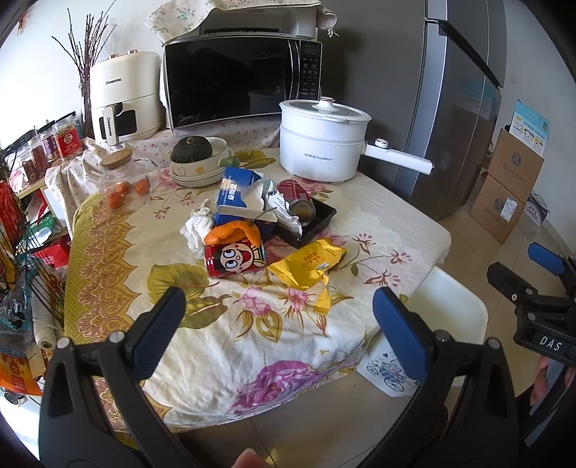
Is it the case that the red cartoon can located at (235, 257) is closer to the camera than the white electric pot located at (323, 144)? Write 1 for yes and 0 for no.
1

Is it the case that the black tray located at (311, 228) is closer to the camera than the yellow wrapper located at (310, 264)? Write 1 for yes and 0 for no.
0

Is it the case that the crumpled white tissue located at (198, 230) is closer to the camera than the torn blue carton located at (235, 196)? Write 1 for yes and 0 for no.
1

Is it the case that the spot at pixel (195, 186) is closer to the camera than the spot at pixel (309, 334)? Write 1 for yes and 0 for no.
0

